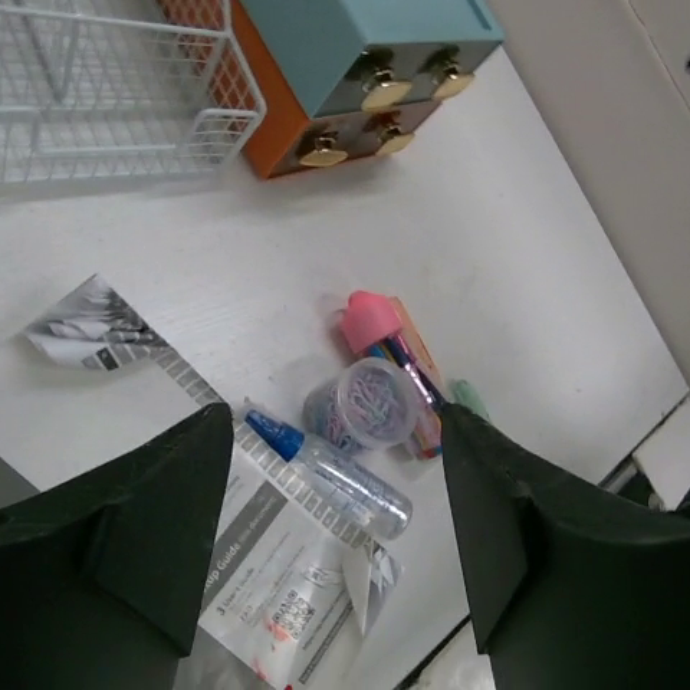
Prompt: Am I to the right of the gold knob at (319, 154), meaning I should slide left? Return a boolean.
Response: true

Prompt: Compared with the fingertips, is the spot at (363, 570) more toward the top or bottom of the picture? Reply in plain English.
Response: The spot at (363, 570) is nearer the bottom of the picture than the fingertips.

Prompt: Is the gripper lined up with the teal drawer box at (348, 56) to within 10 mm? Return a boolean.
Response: false

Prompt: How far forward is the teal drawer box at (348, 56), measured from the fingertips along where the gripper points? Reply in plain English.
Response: Only counting the approach direction, the teal drawer box at (348, 56) is forward of the fingertip plane by 26.9 cm.

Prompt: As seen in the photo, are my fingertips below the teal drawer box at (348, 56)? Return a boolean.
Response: True.

